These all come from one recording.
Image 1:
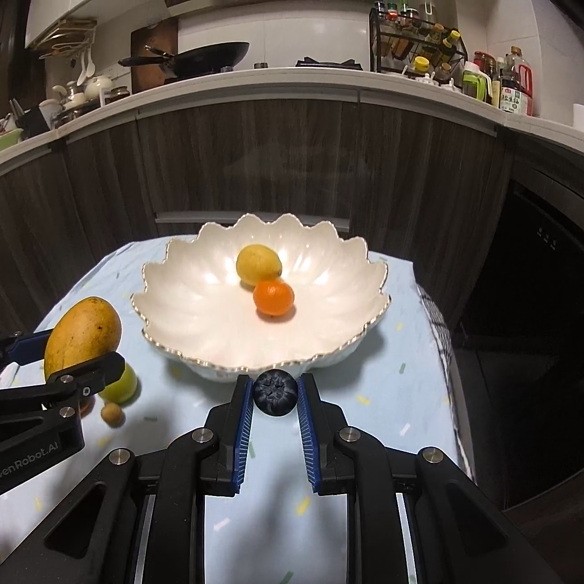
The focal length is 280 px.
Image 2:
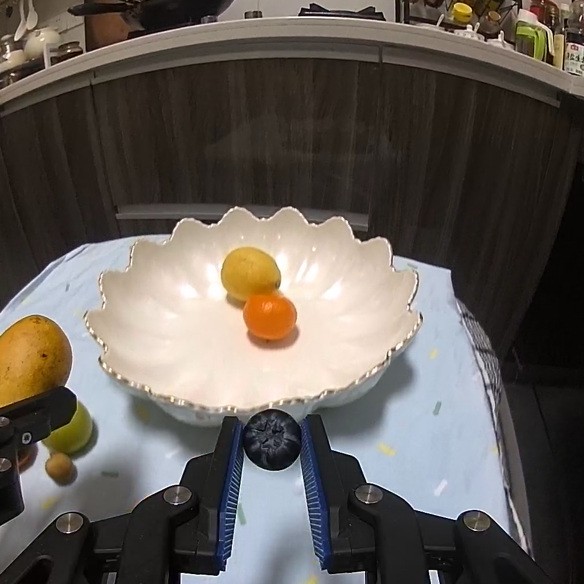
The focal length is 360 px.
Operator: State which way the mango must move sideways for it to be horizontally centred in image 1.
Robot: Right.
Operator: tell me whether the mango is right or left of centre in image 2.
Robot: Left.
